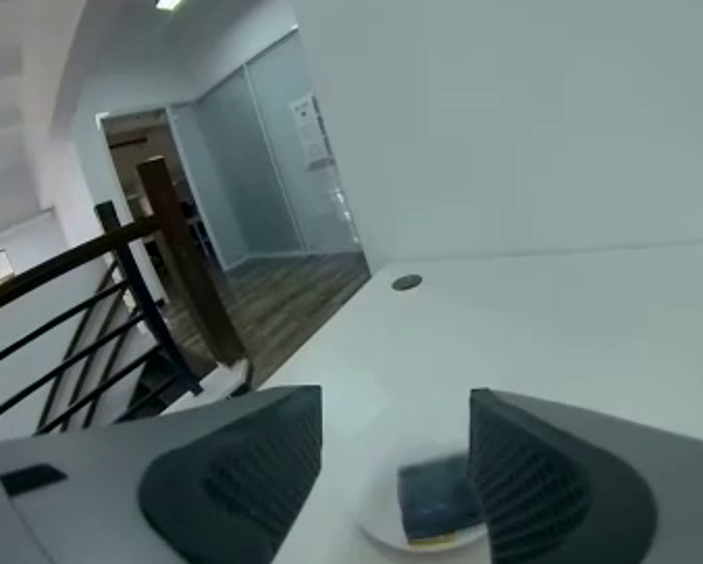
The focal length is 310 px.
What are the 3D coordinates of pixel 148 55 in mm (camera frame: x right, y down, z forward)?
(-2962, -3015, 3386)

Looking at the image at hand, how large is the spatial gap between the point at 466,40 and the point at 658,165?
15.10 inches

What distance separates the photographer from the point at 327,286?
3231 mm

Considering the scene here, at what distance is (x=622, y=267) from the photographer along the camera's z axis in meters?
0.39

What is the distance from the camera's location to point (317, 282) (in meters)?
3.42

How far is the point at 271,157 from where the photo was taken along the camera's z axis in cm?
387.0

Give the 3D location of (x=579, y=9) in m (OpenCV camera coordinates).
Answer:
(0.332, -0.403, 0.286)

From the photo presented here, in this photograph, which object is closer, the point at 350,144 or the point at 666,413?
the point at 666,413

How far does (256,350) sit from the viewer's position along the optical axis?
2539 millimetres

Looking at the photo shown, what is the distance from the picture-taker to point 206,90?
3.87 m

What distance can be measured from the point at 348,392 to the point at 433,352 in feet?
0.40

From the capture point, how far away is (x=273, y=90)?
3.35 metres

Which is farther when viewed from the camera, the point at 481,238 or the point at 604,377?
the point at 481,238

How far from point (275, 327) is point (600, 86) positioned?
2.75m

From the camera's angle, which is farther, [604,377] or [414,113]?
[414,113]

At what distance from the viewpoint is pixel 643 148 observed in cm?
33.6

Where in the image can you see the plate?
(396, 535)

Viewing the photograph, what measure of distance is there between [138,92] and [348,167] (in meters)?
4.79
